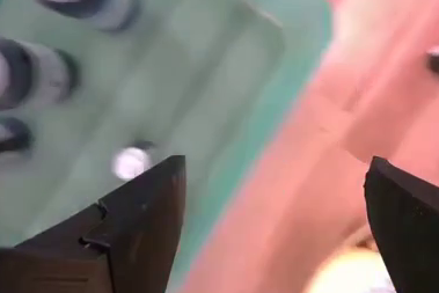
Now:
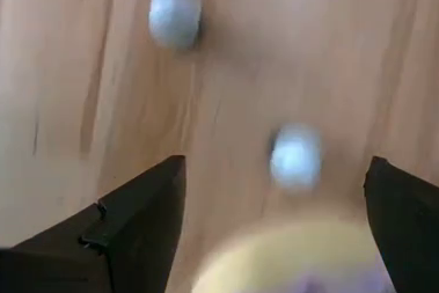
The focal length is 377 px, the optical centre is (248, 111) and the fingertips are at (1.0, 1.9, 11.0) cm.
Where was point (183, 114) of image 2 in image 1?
[418, 111]
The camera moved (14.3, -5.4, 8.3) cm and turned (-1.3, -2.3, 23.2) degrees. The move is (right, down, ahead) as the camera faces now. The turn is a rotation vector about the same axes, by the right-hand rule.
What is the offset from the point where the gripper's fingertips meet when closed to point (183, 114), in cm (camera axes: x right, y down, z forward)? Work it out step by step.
Match in image 1: (418, 111)
Lens distortion: small
Without the rotation = (418, 111) rotated by (1.3, 2.3, -23.2) degrees = (421, 31)
Shift in x = 421 − 183 = 238 px
Pixels from centre = 421 − 248 = 173 px
Depth = (focal length × move right − pixels from centre × move ahead) / shift = (377 × 14.3 − 173 × 8.3) / 238 = (5391.1 − 1435.9) / 238 = 3955.2 / 238 = 16.6 cm
Right of the camera = (x − centre x) × depth / focal length = (183 − 248) × 16.6 / 377 = -2.9 cm
Down from the camera = (y − centre y) × depth / focal length = (114 − 111) × 16.6 / 377 = 0.1 cm
Offset = (right, down, depth) − fingertips = (-2.9, 0.1, 16.6) − (1.0, 1.9, 11.0) = (-3.9, -1.8, 5.6) cm
Would closing now pinch that exact spot? no
